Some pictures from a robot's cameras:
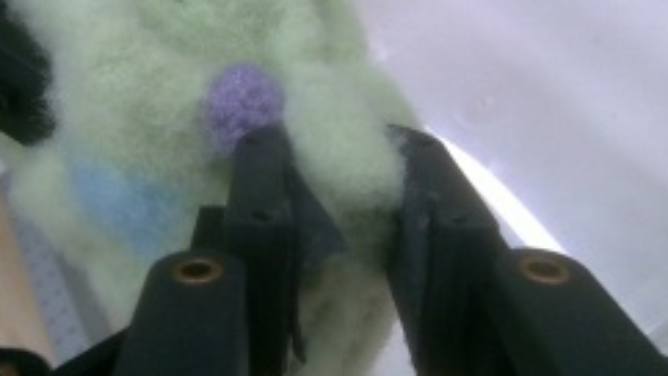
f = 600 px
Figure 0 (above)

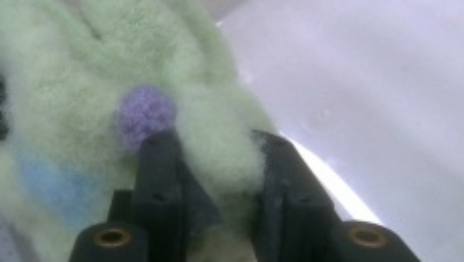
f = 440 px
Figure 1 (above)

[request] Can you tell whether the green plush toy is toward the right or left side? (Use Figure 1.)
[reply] left
